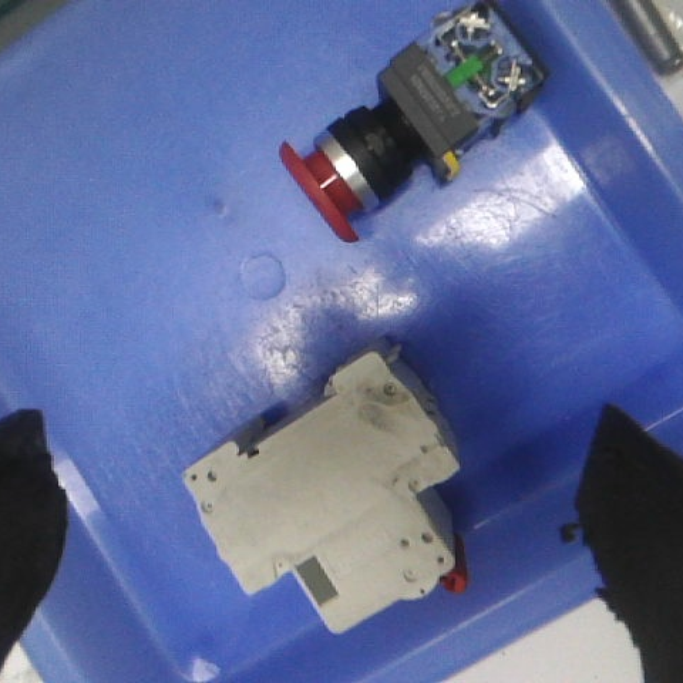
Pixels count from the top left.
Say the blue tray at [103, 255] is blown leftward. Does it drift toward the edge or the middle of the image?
The edge.
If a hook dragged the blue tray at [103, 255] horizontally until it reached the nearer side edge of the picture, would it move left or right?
Left.
